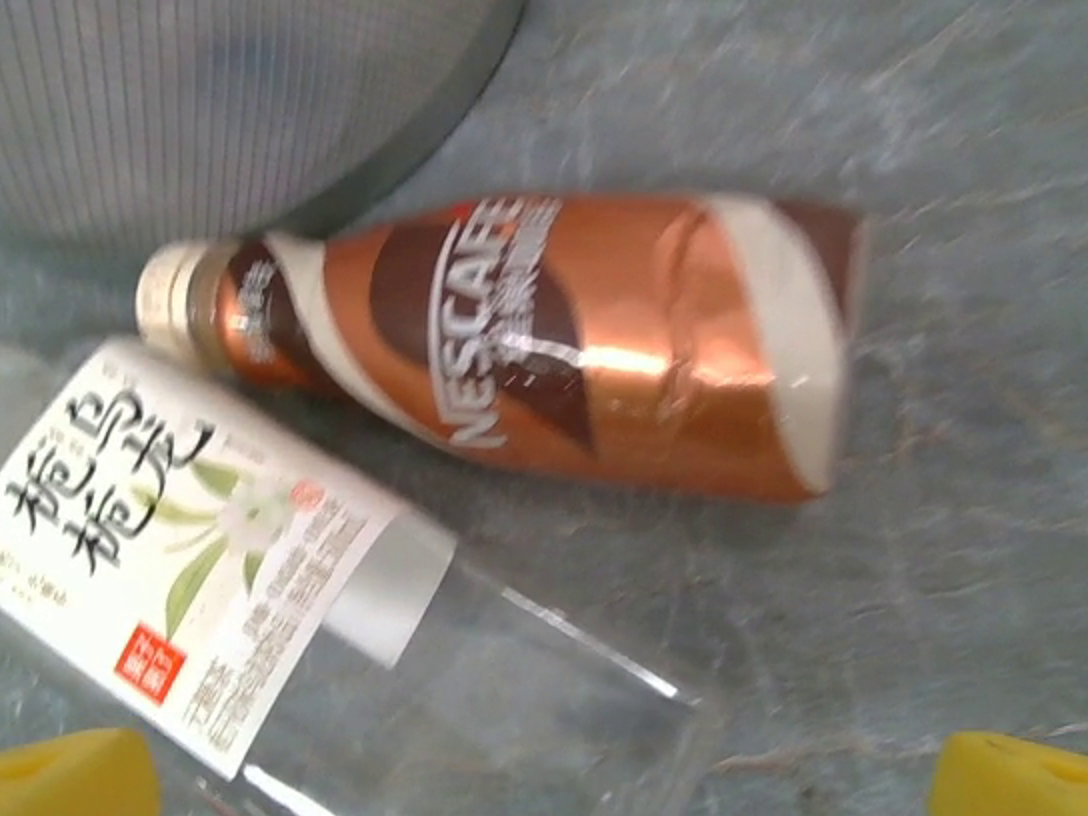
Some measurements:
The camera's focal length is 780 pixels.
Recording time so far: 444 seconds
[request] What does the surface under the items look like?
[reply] grey, marble-like surface
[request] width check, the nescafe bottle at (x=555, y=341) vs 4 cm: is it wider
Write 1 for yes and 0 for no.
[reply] 1
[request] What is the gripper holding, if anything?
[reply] nothing
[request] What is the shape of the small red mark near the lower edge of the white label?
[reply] square
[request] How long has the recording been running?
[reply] 444 seconds
